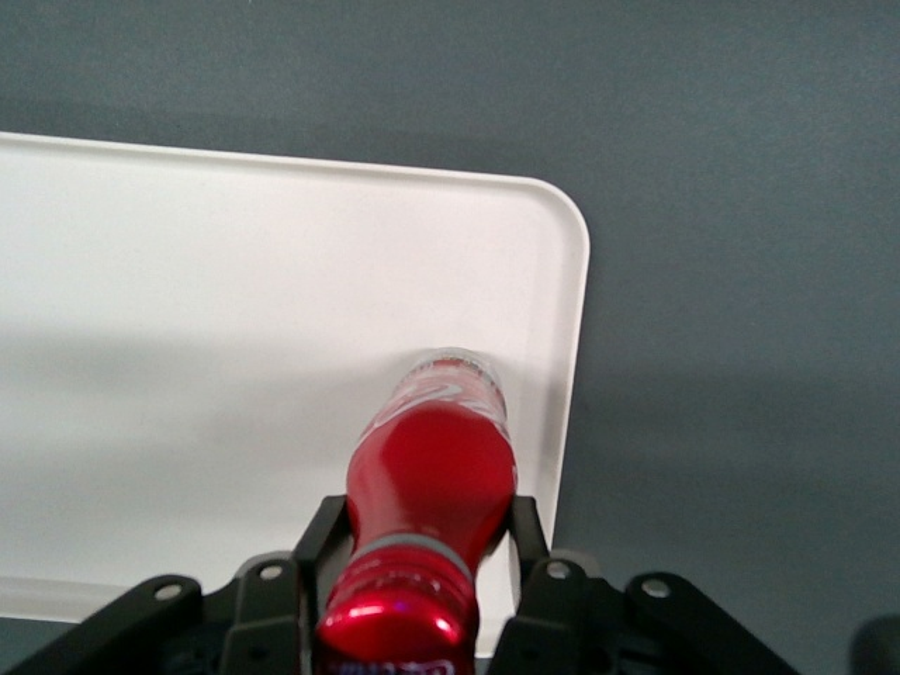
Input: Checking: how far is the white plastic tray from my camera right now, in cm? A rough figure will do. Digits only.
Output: 29
